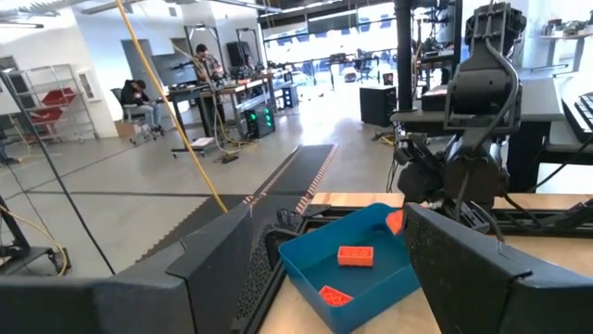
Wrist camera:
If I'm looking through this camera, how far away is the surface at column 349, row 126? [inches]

That's 185.0in.

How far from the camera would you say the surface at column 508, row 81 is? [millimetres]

Roughly 357mm.

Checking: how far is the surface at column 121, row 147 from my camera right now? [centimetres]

Approximately 540.2cm.

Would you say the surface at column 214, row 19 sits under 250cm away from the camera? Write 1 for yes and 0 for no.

0

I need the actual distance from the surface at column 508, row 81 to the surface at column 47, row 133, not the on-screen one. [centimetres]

Estimated: 727.8cm.

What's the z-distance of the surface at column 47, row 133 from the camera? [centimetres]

560.9cm or so.

